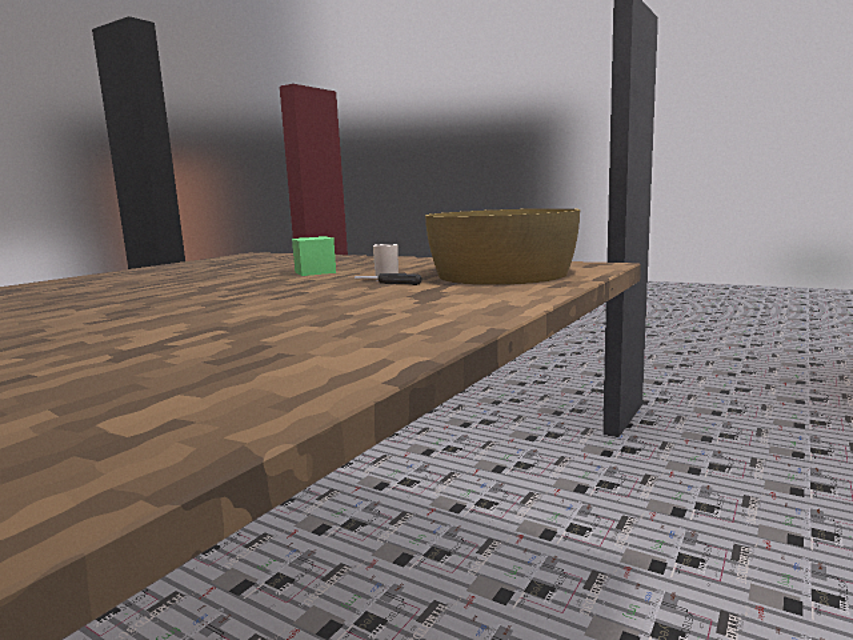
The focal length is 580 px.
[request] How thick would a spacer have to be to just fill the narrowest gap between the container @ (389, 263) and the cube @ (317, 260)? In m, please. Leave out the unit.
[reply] 0.123
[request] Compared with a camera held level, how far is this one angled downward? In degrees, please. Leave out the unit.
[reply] 12
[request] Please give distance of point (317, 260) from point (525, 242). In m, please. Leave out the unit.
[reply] 0.362
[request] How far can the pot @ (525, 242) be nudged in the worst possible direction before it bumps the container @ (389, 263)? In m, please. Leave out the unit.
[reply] 0.045
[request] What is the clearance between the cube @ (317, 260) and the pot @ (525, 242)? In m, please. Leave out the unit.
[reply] 0.171
